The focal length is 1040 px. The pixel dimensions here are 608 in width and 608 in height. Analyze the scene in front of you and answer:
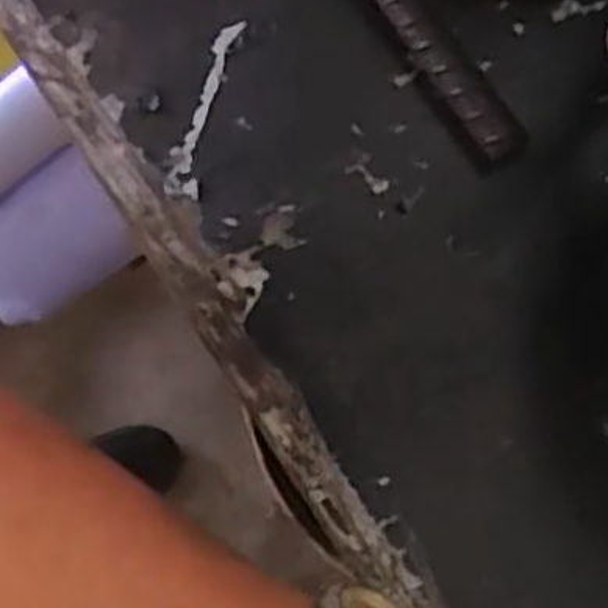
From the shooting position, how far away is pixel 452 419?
0.363m

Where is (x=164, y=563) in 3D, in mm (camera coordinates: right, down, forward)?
(-36, 66, 270)

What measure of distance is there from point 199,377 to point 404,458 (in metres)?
0.903

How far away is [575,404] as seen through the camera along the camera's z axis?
14.28 inches

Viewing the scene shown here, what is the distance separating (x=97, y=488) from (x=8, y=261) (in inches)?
25.12

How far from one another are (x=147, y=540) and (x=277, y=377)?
0.328 ft

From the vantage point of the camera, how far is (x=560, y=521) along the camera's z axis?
0.357 meters

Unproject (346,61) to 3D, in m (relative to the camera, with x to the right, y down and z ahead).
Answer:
(0.015, -0.089, 0.378)

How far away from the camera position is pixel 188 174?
37.7 centimetres

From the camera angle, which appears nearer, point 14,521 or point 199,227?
point 14,521

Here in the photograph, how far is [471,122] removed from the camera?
14.16 inches

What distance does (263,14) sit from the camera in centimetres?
38.1

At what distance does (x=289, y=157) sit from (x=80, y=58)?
0.088 metres

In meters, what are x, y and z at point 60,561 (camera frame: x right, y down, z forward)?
(-0.060, 0.064, 0.261)

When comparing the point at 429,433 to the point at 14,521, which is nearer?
the point at 14,521

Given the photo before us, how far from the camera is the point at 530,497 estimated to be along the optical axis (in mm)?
359

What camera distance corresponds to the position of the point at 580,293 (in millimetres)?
368

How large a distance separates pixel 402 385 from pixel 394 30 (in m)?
0.128

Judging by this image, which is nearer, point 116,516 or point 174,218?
point 116,516

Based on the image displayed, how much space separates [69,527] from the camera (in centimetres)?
26.5

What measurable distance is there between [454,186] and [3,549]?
0.662 feet
